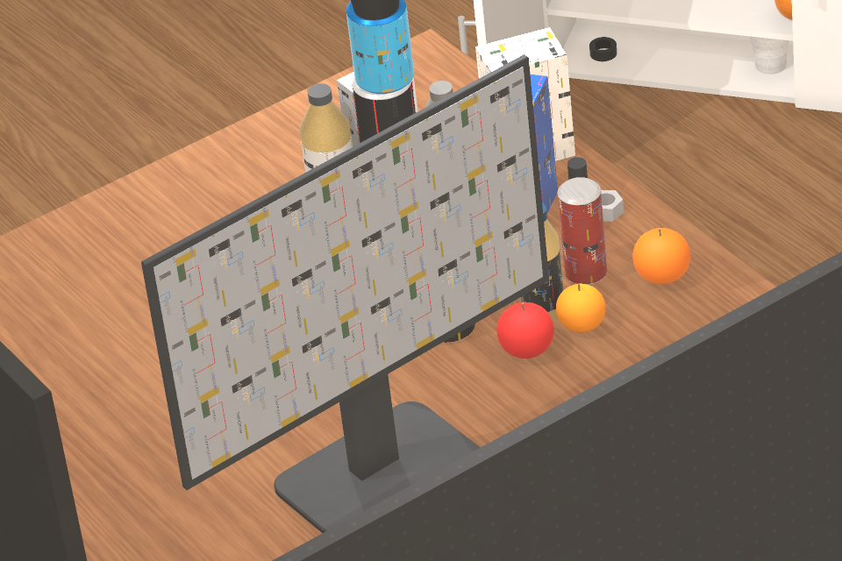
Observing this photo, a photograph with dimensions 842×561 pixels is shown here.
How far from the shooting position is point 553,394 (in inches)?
165.76

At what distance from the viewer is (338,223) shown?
152.29 inches

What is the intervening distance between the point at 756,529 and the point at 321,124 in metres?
0.760

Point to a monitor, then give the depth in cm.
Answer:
(351, 297), 393.6 cm

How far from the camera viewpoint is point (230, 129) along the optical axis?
15.380ft

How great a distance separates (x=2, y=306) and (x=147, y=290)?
2.435 feet

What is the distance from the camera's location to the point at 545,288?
4285 mm

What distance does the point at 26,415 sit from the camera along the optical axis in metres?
3.500

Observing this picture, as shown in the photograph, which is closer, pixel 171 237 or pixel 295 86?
pixel 171 237

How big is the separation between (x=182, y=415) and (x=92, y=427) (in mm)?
415

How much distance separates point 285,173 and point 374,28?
0.378 m

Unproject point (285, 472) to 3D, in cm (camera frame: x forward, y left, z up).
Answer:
(413.4, 15.8, -22.4)

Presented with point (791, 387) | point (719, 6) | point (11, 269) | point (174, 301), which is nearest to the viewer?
point (174, 301)

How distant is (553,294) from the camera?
4.296 m

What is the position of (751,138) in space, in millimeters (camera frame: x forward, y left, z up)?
(6010, -562, 241)

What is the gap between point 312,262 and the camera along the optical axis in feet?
12.698

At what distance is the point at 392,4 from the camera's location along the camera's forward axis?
168.31 inches

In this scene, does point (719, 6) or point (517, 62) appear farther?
point (719, 6)
